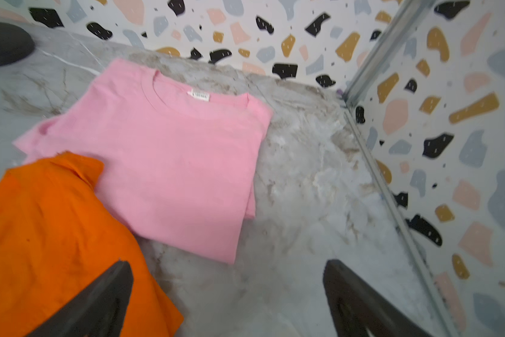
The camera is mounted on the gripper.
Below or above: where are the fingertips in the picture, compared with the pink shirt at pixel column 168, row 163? below
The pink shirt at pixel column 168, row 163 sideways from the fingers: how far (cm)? 7.7 centimetres left
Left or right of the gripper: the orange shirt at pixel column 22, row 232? left
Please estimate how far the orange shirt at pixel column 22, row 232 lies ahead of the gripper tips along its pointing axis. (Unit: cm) 5.9 centimetres
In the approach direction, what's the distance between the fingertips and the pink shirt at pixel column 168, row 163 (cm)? 15.8 centimetres
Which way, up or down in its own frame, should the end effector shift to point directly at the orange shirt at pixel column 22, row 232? down
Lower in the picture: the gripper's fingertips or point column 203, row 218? the gripper's fingertips
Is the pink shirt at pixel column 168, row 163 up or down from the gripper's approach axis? down
